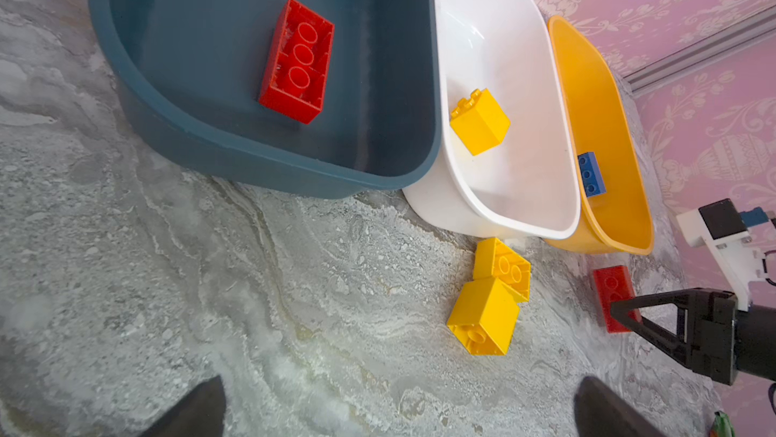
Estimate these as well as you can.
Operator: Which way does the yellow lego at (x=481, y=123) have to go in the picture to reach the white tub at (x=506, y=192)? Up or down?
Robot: down
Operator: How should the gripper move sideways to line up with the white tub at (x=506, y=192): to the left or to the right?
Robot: right
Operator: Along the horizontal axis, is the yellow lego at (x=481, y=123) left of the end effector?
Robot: No
